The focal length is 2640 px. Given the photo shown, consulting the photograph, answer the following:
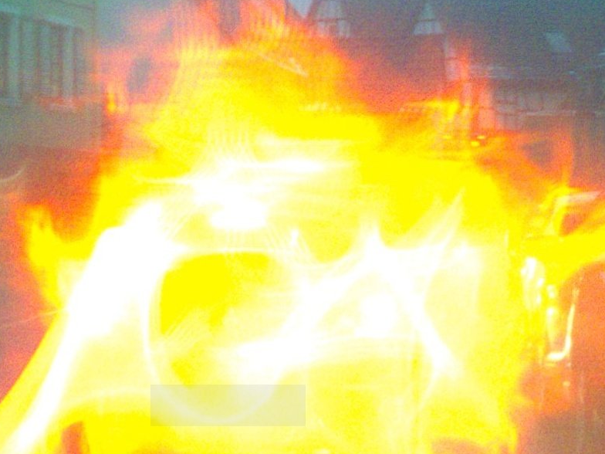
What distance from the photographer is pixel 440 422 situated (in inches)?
463

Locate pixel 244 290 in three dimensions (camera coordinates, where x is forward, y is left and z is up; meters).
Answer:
(11.84, 0.26, -0.28)

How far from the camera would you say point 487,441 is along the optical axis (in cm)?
1328

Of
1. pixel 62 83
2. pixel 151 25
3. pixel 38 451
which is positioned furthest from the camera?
pixel 151 25

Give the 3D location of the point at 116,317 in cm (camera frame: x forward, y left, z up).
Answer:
(1192, 84, -41)

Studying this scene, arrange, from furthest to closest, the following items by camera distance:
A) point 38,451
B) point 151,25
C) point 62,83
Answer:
point 151,25
point 62,83
point 38,451

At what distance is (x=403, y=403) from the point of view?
38.8 feet

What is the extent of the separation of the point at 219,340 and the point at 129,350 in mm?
423

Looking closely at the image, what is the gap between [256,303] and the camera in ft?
38.8

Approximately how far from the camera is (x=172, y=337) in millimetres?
11849

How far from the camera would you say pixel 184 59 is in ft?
227

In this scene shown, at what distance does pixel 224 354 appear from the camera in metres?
11.8

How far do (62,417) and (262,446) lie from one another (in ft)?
2.96

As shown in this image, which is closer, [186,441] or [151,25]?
[186,441]

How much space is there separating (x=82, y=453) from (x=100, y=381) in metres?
0.33

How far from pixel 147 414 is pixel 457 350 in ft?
4.65

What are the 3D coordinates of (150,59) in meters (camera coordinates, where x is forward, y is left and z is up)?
(69.15, 3.96, 4.37)

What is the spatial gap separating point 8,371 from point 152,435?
0.71 metres

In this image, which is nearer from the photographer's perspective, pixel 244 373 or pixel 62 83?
pixel 244 373

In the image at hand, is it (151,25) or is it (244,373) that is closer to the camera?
(244,373)

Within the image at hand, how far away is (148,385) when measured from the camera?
11.8m

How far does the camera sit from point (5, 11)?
151ft

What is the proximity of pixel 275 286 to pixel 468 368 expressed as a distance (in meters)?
1.84
